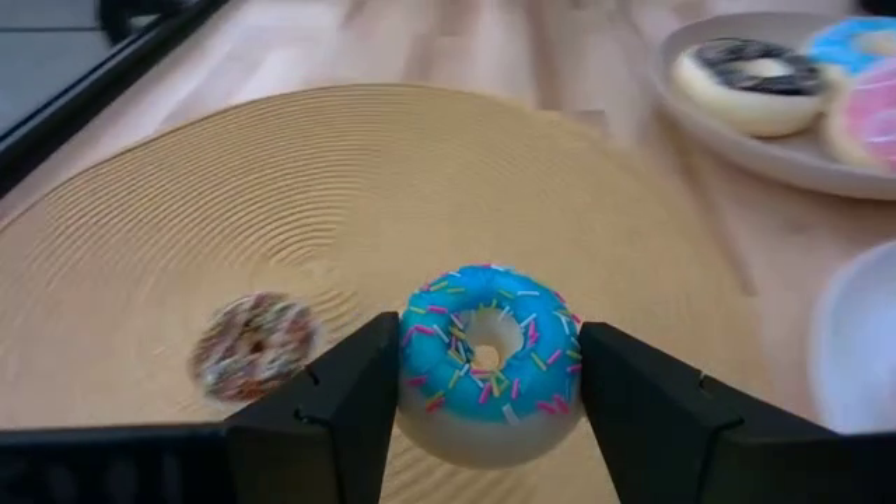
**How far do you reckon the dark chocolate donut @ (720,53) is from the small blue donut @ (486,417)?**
28.8cm.

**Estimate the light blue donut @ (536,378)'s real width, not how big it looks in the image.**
3.9cm.

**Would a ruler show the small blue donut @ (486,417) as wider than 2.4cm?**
Yes.

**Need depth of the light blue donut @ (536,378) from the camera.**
9.4cm.

